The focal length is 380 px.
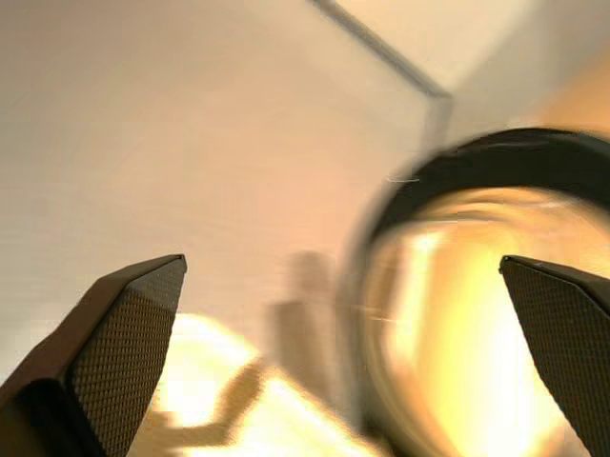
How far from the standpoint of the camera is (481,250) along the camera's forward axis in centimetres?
34.5

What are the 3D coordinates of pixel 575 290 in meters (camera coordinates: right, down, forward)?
(0.056, 0.012, 0.076)

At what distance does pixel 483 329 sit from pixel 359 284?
12.3 cm

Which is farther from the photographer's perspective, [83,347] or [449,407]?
[449,407]

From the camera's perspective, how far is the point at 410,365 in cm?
35.1

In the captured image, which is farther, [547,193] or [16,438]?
[547,193]

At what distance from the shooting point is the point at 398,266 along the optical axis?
375 millimetres

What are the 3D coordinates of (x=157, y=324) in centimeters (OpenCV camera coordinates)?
(-3.5, 2.3, 9.0)

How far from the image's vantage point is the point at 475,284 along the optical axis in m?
0.342

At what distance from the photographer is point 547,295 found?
84 mm

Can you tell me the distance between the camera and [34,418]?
0.056 m

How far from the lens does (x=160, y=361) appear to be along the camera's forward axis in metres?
0.092

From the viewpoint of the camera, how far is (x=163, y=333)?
0.094 meters

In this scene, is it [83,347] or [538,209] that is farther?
[538,209]

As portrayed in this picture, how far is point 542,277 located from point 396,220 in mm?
310

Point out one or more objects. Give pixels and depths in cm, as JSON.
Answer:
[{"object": "porthole door", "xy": [477, 287], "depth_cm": 33.9}]

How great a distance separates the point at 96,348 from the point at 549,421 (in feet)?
1.120

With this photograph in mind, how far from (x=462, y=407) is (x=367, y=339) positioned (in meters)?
0.101
